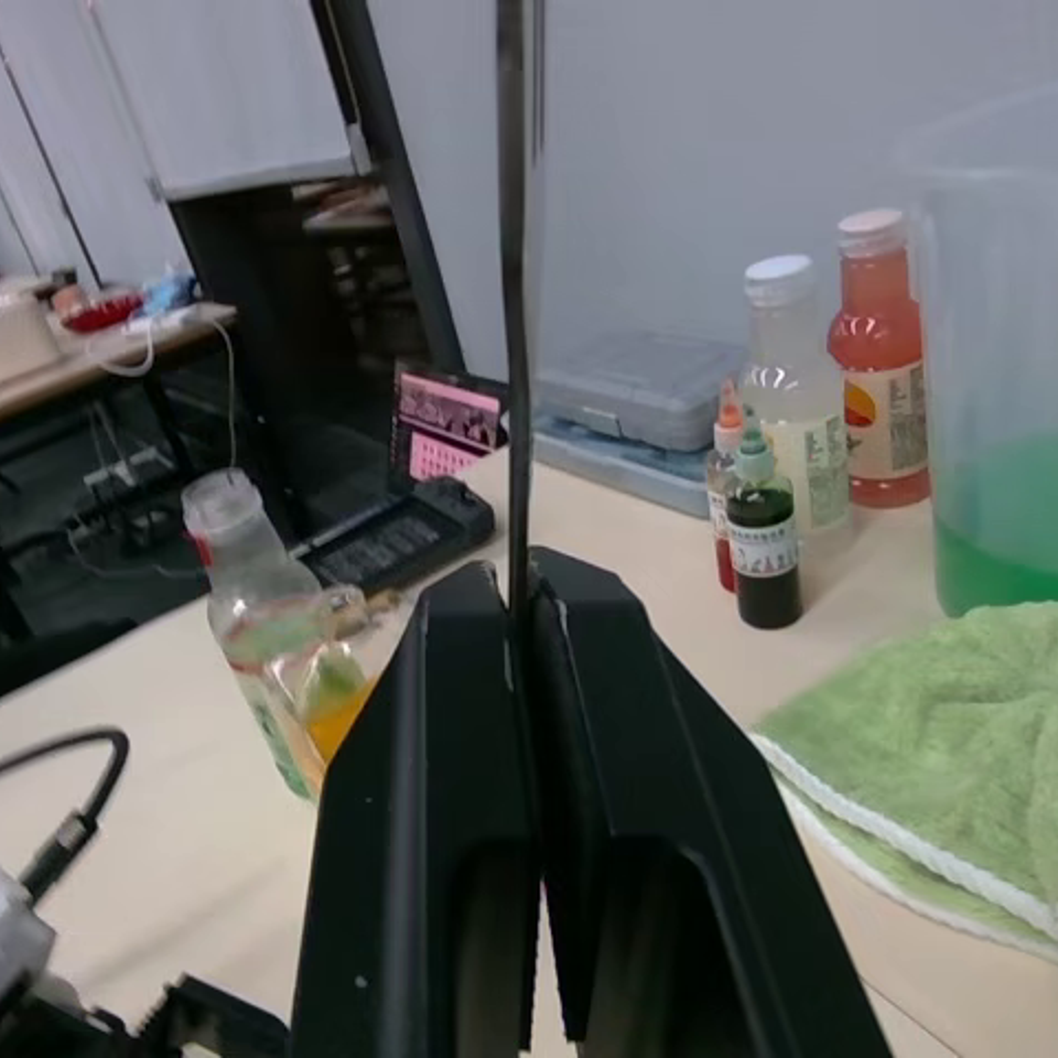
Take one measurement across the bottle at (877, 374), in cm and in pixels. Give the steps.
Physical size ≈ 20.4 cm
Edges: (869, 212), (884, 505)
Apparent size = √((884 − 869)² + (505 − 212)²) = 293 px
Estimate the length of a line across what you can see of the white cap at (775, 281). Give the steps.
Physical size ≈ 4.1 cm
Edges: (745, 285), (815, 276)
Apparent size = √((815 − 745)² + (285 − 276)²) = 71 px
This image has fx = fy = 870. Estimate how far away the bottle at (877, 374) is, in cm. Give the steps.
Distance = focal length × physical size ÷ apparent size = 870 × 20.4 ÷ 293 = 60.6 cm
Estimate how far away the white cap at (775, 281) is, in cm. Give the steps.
Distance = focal length × physical size ÷ apparent size = 870 × 4.1 ÷ 71 = 50.2 cm
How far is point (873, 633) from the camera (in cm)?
51.6
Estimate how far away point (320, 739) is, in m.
0.414
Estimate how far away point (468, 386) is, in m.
1.149
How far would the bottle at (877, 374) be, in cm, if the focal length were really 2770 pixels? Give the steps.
Distance = focal length × physical size ÷ apparent size = 2770 × 20.4 ÷ 293 = 192.9 cm
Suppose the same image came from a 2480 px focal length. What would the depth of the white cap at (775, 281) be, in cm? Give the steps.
Distance = focal length × physical size ÷ apparent size = 2480 × 4.1 ÷ 71 = 143.2 cm
